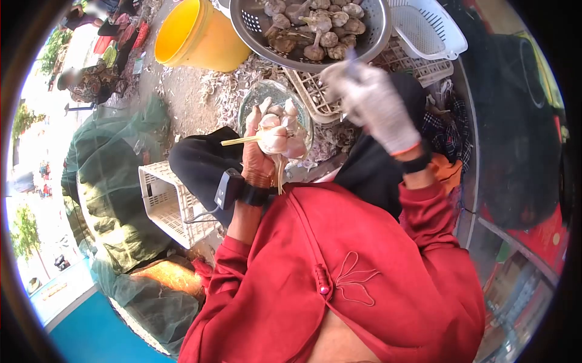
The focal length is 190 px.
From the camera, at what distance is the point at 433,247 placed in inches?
8.34

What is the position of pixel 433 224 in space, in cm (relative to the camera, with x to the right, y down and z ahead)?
(23.3, 6.5, 23.4)

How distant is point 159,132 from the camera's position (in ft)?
3.763

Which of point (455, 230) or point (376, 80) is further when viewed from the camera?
point (455, 230)

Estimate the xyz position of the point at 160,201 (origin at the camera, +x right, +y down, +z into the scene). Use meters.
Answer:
(-0.938, 0.114, 1.097)

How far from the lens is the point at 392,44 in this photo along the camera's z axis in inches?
14.74

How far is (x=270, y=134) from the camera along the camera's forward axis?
0.284 metres

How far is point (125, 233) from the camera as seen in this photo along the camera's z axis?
905mm

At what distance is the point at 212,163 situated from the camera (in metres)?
0.419

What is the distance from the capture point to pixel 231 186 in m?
0.291

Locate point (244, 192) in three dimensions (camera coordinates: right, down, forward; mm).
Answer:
(-81, 12, 319)

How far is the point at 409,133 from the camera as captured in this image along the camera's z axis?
189mm

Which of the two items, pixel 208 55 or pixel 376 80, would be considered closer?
pixel 376 80

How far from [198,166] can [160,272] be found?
1.277 meters

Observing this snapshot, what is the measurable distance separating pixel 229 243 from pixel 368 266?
9.71 inches

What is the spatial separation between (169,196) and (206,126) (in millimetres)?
664

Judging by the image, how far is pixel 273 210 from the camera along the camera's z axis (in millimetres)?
342

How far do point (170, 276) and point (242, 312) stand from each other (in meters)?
1.428

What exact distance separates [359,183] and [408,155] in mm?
157

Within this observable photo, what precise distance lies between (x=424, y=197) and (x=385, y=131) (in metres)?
0.126
